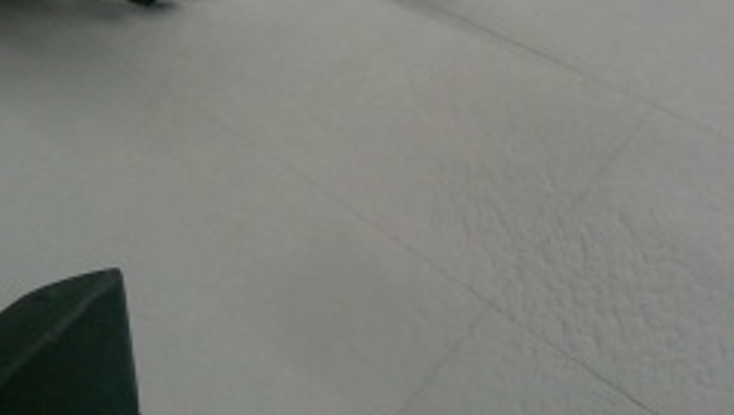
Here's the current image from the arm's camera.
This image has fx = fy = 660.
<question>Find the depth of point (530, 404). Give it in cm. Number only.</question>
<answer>17.3</answer>
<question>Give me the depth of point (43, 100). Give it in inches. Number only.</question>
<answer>11.0</answer>
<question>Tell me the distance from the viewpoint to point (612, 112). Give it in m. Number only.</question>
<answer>0.222</answer>
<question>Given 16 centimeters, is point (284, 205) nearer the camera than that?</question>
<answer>No</answer>
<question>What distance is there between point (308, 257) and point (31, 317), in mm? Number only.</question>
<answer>138</answer>
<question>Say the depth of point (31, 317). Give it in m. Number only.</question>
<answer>0.076</answer>
